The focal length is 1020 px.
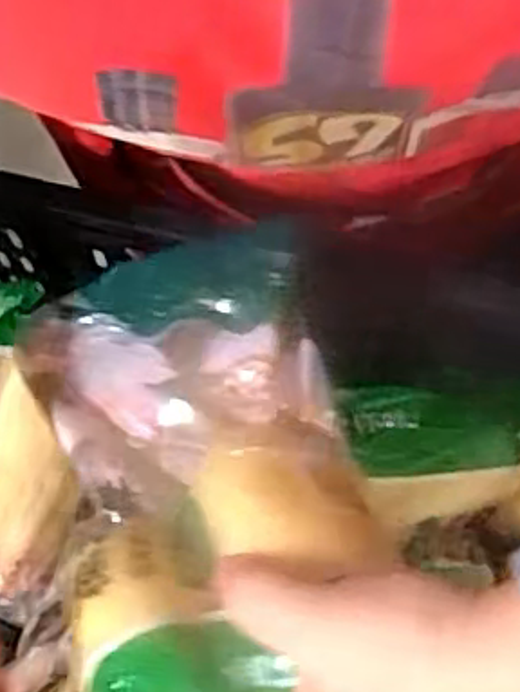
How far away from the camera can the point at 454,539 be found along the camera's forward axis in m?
0.534

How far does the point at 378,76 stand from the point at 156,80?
0.190 feet

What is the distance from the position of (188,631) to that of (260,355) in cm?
13.6

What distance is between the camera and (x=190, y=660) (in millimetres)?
326

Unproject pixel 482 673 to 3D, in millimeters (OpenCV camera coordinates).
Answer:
(62, 91, 280)

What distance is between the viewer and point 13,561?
0.556 m

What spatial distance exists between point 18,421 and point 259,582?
0.279 meters

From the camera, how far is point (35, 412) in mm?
561

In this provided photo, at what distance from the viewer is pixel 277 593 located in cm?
31.2

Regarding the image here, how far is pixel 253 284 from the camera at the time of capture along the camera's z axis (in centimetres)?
44.3

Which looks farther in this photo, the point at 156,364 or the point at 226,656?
the point at 156,364

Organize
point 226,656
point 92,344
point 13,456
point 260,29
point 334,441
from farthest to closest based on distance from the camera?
point 13,456 → point 92,344 → point 334,441 → point 226,656 → point 260,29

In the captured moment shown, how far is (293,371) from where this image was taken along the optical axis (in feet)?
1.433

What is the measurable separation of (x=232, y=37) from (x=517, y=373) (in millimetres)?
386

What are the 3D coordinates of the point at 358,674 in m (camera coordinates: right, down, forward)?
(0.029, 0.096, 0.292)

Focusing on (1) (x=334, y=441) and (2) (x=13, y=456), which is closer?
(1) (x=334, y=441)

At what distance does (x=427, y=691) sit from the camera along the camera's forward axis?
28.4cm

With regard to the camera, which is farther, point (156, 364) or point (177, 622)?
point (156, 364)

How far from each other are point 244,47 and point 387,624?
0.164 metres

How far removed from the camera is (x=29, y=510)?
0.560m

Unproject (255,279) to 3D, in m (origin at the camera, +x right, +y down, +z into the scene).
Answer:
(-0.002, -0.028, 0.444)

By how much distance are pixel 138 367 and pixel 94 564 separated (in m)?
0.115

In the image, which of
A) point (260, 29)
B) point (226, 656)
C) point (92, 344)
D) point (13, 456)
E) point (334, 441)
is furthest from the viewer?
point (13, 456)
